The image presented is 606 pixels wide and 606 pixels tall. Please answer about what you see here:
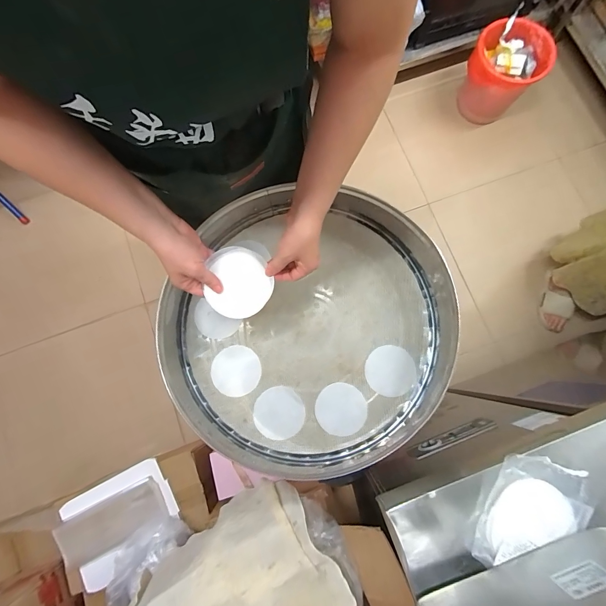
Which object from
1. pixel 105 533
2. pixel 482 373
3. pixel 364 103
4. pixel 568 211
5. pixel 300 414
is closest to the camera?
pixel 364 103

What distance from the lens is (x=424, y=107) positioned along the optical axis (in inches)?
61.29

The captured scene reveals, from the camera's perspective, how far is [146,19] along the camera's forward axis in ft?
0.688

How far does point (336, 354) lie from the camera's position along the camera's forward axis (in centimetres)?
63.0

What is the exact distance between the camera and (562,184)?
1.401 metres

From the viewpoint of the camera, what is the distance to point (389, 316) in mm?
643

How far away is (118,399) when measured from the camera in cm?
122.9

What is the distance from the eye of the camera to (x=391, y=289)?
649 mm

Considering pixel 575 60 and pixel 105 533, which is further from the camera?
pixel 575 60

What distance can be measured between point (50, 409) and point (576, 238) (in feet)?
6.579

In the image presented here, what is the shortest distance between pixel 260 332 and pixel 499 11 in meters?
1.654

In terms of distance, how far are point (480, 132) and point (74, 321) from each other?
2050mm

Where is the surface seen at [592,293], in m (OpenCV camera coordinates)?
(0.999, -0.032, 1.113)

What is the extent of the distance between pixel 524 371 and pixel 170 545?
1.245m

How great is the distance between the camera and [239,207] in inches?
24.22

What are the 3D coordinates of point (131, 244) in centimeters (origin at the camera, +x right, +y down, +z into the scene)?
(-69.4, -23.6, 131.3)

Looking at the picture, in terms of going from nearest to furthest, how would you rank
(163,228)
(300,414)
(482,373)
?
(163,228) → (300,414) → (482,373)

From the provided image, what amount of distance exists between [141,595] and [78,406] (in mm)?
809

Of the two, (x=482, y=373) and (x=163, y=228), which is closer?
(x=163, y=228)

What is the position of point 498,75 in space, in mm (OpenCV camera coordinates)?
(743, -863, 1226)

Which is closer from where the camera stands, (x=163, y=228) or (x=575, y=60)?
(x=163, y=228)

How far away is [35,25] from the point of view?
0.642 feet

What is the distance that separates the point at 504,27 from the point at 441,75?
0.294m
